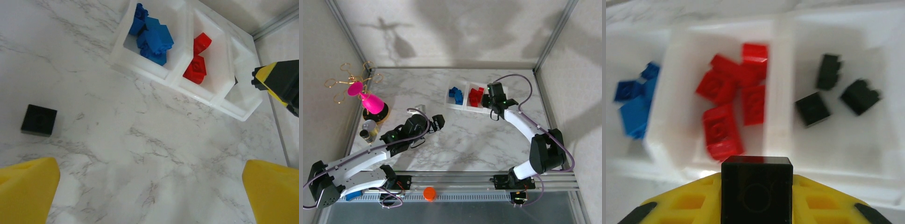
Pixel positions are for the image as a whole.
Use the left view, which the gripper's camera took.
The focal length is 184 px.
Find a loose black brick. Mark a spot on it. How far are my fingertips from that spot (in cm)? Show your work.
Where the fingertips would meet: pixel (150, 168), depth ~ 9.5 cm
Loose black brick: pixel (39, 120), depth ~ 21.3 cm
Forward = object depth - fingertip depth = 21.3 - 9.5 = 11.8 cm
Right of the fingertips ~ -13.0 cm
Down from the fingertips ~ -1.9 cm
Distance = sqrt(forward**2 + right**2 + down**2) = sqrt(11.8**2 + (-13.0)**2 + (-1.9)**2) = 17.7 cm
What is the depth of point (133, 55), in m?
0.296
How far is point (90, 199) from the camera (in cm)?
24.0
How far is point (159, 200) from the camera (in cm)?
29.4
